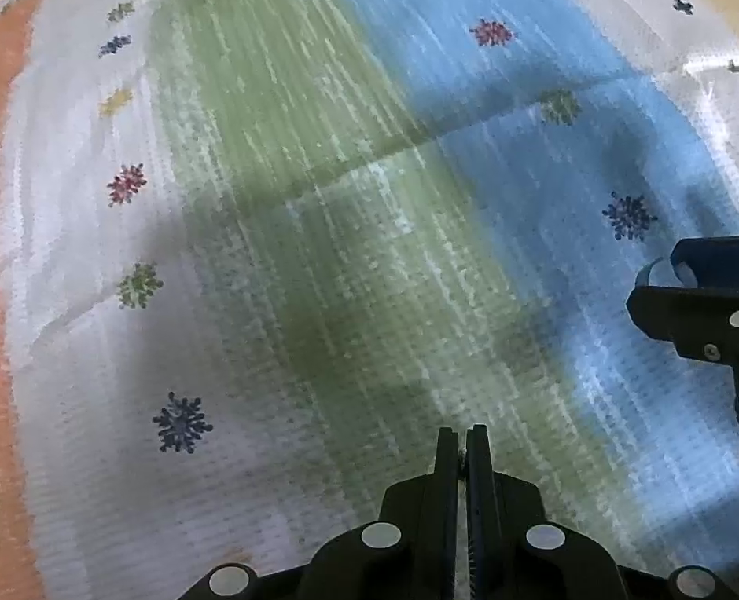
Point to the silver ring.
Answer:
(654,276)

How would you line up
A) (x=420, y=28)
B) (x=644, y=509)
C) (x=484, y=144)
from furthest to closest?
(x=420, y=28), (x=484, y=144), (x=644, y=509)

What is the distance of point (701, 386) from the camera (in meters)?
0.146

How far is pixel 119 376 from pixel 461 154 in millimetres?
163

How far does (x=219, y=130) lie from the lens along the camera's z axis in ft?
0.678

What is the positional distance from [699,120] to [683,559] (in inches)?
7.92

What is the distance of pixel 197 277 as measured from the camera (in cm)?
18.2

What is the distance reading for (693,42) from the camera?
20.5 cm

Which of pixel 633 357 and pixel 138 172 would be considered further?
pixel 138 172

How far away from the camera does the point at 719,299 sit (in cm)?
9.6

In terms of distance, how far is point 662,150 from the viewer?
0.592 ft

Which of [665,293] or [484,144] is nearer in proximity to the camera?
[665,293]

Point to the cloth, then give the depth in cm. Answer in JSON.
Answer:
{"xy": [295, 201], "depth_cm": 18.8}

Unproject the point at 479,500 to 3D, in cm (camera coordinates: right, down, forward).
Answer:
(2.0, 3.9, 8.6)

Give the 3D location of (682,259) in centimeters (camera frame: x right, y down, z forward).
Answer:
(10.0, -1.5, 13.3)

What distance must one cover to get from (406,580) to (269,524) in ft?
0.308

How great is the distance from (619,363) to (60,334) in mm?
228

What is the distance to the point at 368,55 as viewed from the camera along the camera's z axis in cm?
21.3

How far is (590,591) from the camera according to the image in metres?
0.058
